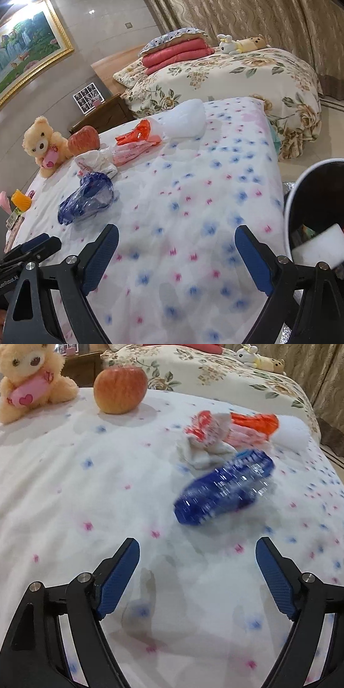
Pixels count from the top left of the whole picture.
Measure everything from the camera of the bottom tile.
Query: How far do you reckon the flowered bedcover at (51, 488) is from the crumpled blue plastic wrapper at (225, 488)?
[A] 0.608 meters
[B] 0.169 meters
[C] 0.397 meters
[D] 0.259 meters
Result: B
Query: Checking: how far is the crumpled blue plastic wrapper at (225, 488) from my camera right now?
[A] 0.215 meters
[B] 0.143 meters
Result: B
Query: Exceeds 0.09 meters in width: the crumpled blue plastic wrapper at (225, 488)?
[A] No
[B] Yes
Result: A
